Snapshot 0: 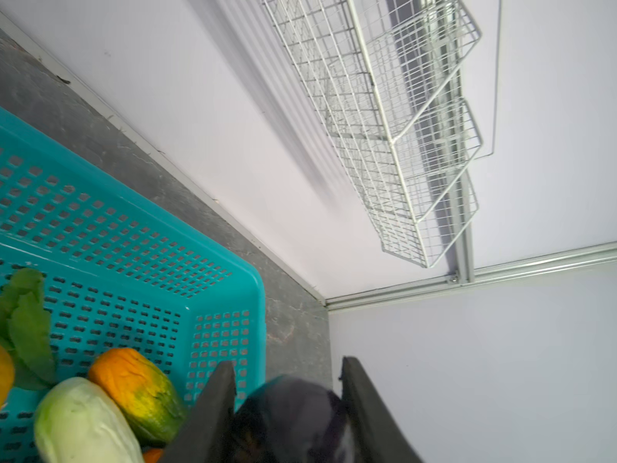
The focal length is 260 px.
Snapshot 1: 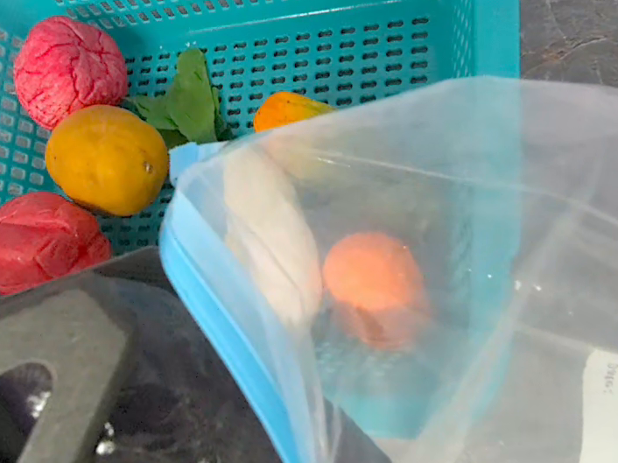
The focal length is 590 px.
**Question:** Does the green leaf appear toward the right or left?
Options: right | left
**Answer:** left

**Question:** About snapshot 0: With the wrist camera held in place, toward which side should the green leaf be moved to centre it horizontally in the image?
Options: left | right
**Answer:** right

